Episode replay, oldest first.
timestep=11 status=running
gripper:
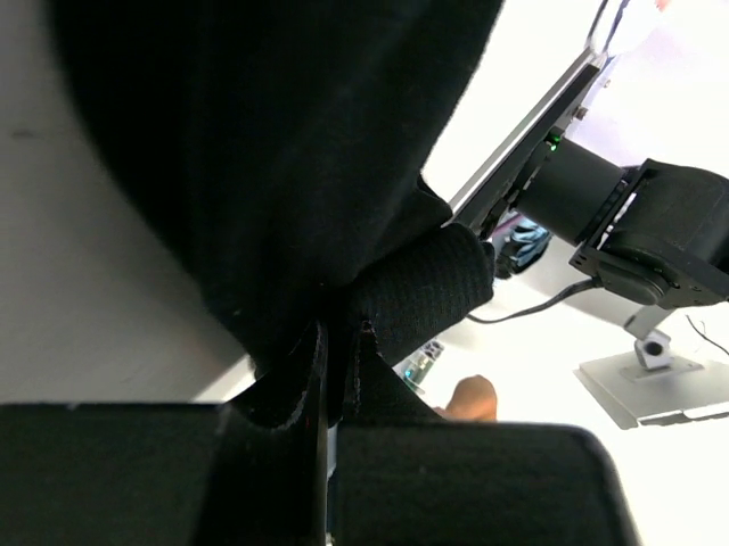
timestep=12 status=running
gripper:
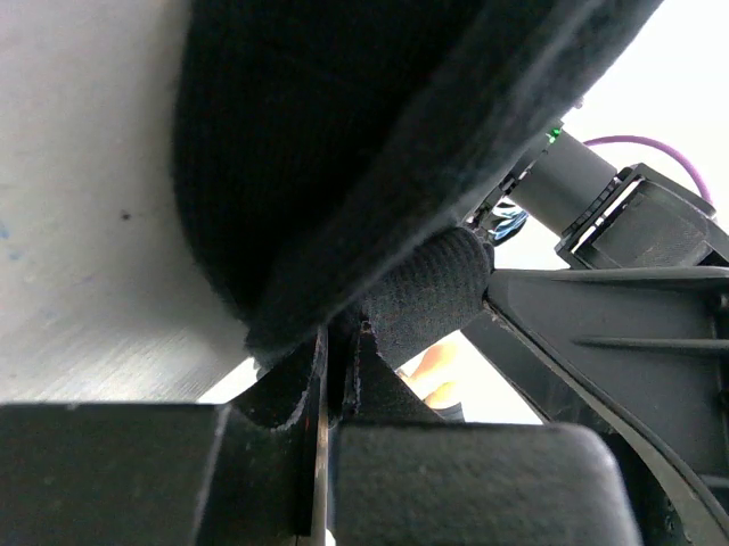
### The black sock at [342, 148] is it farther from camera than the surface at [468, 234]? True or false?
False.

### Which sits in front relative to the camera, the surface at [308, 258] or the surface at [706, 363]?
The surface at [308, 258].

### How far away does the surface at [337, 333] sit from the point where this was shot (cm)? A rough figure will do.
~13 centimeters.

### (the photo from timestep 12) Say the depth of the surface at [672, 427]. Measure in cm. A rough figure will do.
~14 centimeters.

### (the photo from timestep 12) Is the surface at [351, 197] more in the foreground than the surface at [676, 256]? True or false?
True.

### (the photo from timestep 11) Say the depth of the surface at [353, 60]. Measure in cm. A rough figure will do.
~8 centimeters.

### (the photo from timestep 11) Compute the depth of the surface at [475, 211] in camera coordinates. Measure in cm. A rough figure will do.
~28 centimeters.

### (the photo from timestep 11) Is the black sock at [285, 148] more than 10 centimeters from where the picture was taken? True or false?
False.

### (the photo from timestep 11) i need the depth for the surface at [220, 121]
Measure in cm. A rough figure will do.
~6 centimeters.

